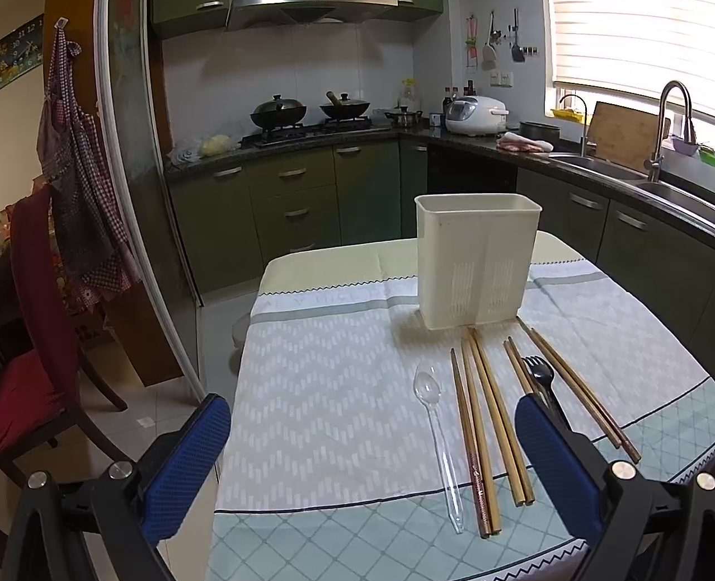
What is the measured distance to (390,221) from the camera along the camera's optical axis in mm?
2093

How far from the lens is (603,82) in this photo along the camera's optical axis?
108.9 centimetres

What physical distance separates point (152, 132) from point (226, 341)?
1.111 meters

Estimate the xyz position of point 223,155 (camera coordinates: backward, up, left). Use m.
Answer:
(-1.604, 0.705, 0.700)

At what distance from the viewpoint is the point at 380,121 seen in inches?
82.87

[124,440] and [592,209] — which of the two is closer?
[592,209]

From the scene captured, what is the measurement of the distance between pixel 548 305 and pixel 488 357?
0.157 meters

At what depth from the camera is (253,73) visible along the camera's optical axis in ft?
5.912

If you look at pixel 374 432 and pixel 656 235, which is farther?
pixel 656 235

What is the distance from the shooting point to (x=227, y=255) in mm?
1781

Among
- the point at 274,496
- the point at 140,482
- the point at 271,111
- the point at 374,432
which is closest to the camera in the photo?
the point at 140,482

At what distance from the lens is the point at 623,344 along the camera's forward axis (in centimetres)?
36.3

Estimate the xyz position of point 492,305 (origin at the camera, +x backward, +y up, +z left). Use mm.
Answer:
(-418, -19, -173)

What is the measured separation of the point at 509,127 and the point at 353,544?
2.057 metres

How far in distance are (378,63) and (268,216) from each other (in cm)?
140.2

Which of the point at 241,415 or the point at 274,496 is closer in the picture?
the point at 274,496

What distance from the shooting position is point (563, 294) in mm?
472

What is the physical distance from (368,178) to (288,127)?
57.3cm

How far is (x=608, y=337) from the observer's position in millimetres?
377

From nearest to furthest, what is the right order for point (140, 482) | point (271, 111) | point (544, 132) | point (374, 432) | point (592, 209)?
point (140, 482), point (374, 432), point (592, 209), point (544, 132), point (271, 111)

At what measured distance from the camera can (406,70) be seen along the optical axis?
2171 millimetres

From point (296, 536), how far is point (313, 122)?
230.3cm

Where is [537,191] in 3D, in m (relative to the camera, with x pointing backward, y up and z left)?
(-1.082, 0.361, -0.641)
